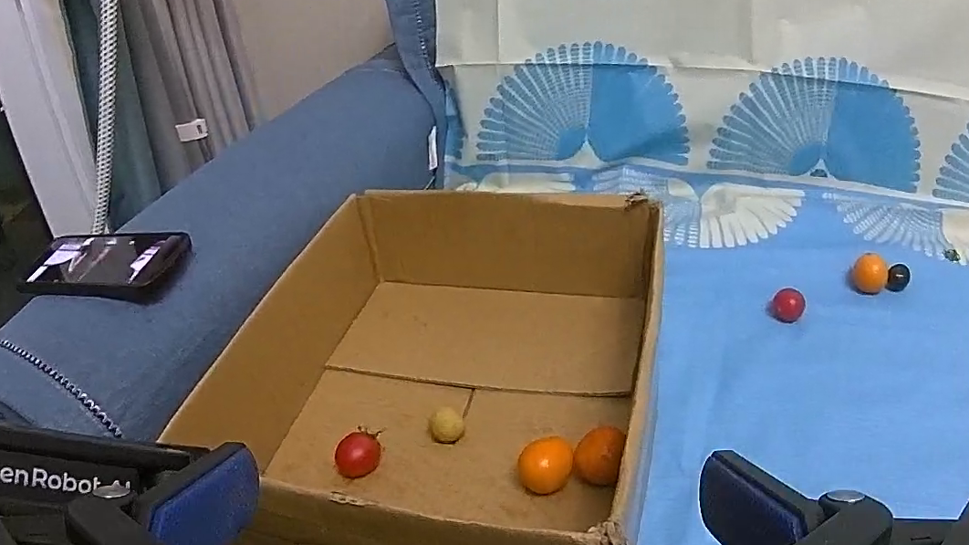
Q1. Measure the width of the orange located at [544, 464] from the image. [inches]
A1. 1.4 inches

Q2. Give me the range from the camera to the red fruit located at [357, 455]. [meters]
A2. 0.473 meters

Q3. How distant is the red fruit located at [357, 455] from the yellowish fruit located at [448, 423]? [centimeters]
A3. 7.3 centimeters

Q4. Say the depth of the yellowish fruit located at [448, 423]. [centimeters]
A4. 50.0 centimeters

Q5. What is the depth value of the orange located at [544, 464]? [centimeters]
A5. 43.7 centimeters

